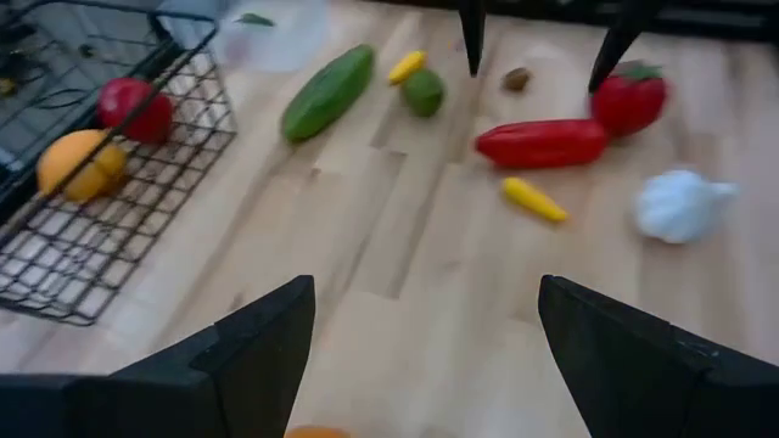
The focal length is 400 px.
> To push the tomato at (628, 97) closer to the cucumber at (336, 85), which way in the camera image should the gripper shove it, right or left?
Left
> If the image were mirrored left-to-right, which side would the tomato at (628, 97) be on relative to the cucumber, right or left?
Left
